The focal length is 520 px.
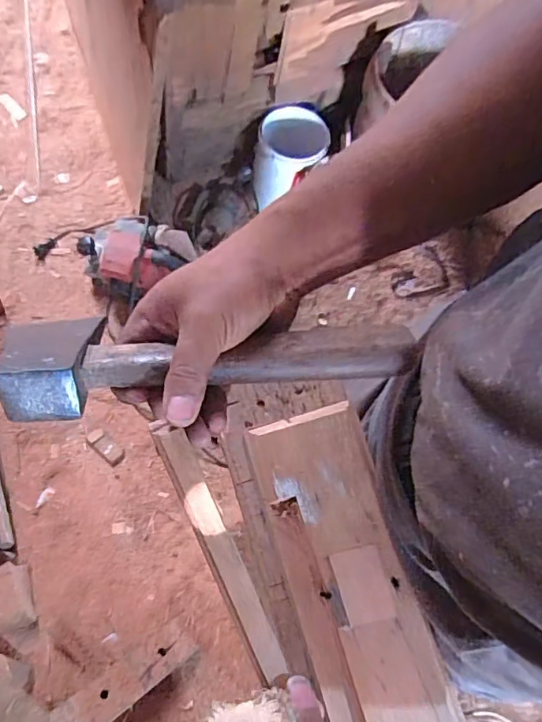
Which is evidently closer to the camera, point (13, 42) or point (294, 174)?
point (294, 174)

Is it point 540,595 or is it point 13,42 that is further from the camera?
point 13,42

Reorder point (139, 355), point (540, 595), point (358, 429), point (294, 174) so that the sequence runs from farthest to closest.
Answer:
point (294, 174), point (358, 429), point (139, 355), point (540, 595)

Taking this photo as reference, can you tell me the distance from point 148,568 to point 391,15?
135.1 centimetres

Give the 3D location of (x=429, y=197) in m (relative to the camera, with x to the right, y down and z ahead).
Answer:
(0.100, -0.100, 0.413)

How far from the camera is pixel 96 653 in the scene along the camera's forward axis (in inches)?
34.22

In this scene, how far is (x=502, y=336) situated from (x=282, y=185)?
128.8 cm

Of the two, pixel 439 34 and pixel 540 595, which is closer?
pixel 540 595

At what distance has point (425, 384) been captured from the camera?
0.354 metres

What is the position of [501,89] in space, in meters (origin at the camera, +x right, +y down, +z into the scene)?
(0.131, -0.152, 0.395)

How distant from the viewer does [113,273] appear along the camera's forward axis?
4.575 feet

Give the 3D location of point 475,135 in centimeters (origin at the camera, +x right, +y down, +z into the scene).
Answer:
(12.2, -13.2, 40.4)

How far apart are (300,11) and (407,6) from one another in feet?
0.934

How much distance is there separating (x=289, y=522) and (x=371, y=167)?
0.870 ft

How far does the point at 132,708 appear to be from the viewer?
803 mm

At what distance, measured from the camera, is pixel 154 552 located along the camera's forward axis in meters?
1.057

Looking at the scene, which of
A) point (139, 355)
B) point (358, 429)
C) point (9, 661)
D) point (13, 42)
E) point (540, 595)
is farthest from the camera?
point (13, 42)

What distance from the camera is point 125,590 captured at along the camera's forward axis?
0.965 meters

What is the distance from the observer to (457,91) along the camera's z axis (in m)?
0.389

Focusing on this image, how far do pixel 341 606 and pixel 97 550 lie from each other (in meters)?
0.791

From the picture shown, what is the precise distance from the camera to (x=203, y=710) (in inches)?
32.36

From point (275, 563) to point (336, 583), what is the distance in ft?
0.233

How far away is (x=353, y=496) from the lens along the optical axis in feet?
1.440
